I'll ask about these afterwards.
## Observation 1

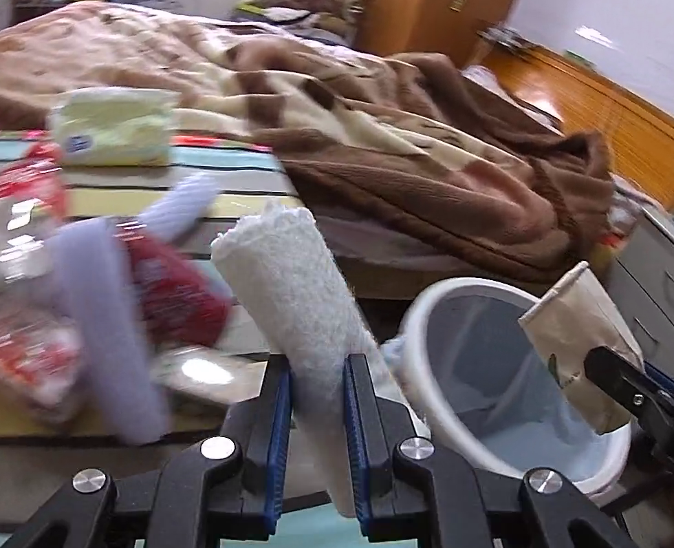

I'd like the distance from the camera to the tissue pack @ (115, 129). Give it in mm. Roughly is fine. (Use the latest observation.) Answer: 370
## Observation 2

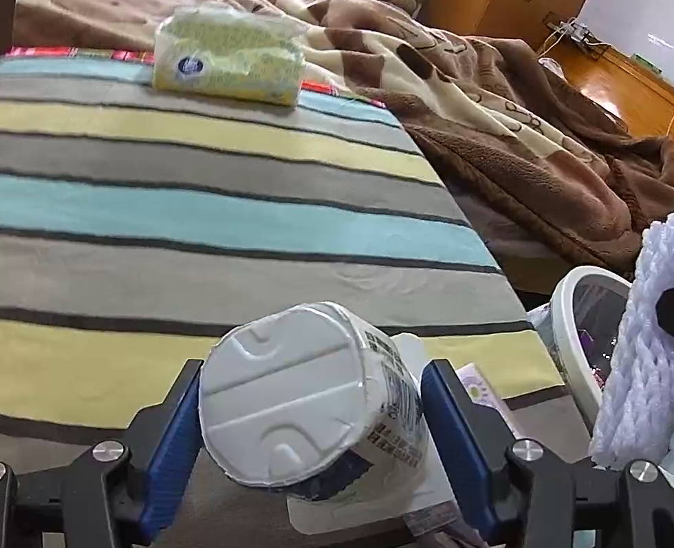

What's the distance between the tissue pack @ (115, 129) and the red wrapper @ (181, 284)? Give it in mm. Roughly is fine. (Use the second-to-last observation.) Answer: 258
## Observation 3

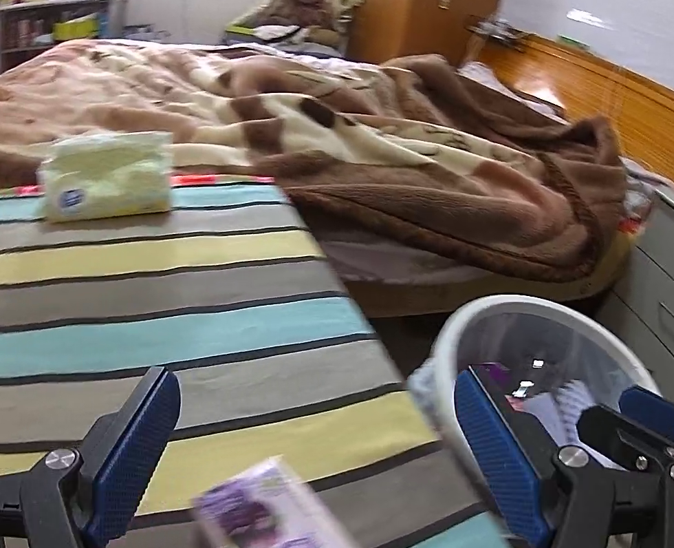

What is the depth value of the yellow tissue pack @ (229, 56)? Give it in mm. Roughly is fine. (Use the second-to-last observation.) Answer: 330
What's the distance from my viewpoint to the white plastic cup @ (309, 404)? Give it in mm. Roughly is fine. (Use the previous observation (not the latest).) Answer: 87
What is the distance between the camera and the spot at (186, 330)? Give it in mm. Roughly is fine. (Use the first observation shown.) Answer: 220
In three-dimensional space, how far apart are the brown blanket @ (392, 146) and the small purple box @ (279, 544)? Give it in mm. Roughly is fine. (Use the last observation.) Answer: 733
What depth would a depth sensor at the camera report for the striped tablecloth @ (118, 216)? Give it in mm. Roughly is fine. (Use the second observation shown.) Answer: 206
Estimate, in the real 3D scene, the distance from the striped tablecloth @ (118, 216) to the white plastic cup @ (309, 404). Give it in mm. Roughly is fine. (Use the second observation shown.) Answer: 173
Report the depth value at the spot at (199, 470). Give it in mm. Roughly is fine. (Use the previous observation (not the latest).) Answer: 136
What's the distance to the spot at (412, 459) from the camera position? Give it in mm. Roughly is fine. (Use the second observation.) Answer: 105
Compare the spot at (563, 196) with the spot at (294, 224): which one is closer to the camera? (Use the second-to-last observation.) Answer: spot at (294, 224)
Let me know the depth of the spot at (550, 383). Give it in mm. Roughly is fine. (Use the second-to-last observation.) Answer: 233
